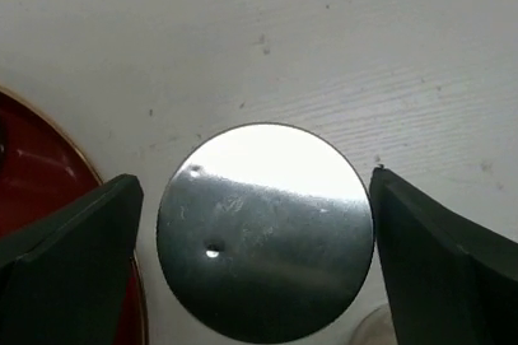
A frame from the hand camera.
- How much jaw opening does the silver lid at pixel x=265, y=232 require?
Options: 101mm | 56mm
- 56mm
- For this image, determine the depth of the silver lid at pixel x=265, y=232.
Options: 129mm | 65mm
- 129mm
